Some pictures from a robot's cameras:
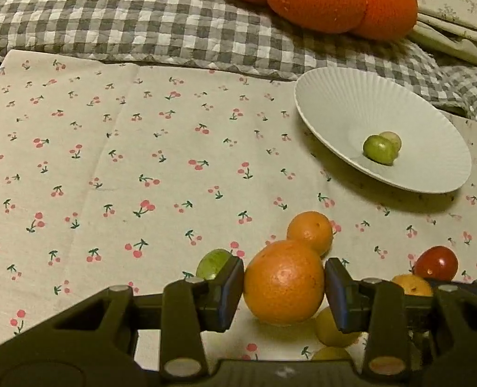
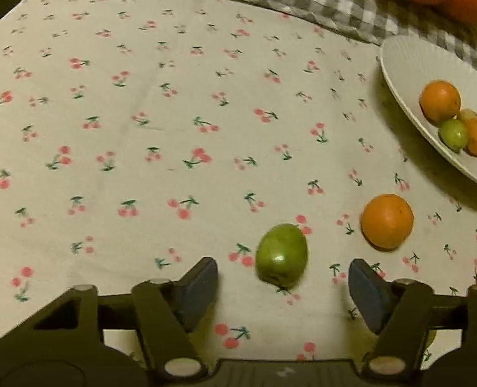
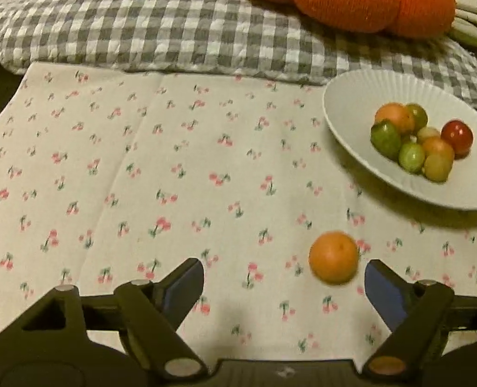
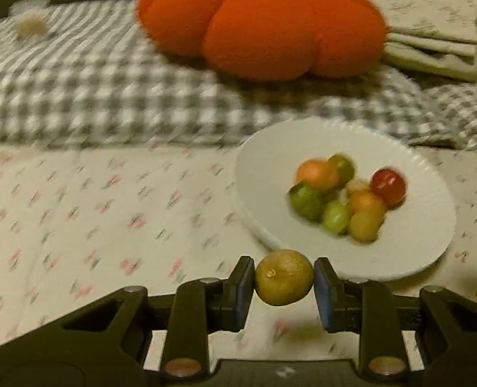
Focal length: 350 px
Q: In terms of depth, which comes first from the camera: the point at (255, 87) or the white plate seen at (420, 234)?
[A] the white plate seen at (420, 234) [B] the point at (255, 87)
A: A
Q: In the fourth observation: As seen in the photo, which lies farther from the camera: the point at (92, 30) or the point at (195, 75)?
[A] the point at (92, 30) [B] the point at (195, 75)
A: A
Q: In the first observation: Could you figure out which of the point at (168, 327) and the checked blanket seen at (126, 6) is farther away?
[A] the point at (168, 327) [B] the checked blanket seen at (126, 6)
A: B
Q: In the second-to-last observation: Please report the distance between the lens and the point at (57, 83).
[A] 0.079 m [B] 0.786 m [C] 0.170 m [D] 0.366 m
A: D
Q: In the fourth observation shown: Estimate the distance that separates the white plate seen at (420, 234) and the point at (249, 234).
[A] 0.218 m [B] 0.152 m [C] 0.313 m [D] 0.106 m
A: B
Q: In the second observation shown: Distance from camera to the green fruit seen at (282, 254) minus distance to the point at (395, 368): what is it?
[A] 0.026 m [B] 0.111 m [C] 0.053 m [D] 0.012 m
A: B
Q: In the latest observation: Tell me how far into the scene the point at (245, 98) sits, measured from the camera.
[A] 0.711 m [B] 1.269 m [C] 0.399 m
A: C
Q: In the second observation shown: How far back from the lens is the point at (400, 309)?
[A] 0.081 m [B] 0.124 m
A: A
